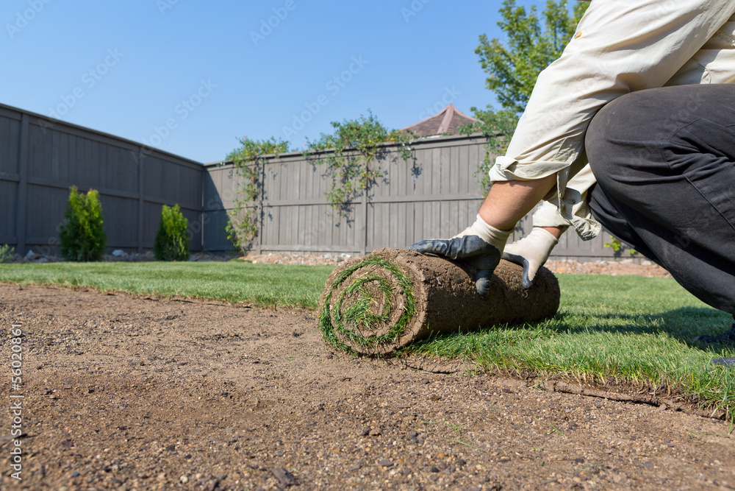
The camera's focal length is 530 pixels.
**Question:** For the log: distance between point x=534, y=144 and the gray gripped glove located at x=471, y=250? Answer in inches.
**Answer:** 10.5 inches

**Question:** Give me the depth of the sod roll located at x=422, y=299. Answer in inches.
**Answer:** 46.9 inches

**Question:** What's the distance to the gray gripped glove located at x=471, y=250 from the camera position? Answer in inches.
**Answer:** 46.7 inches

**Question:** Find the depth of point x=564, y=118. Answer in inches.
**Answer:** 41.7 inches

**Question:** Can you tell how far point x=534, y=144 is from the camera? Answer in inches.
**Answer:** 42.1 inches

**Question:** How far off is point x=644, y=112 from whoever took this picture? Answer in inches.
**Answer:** 39.9 inches

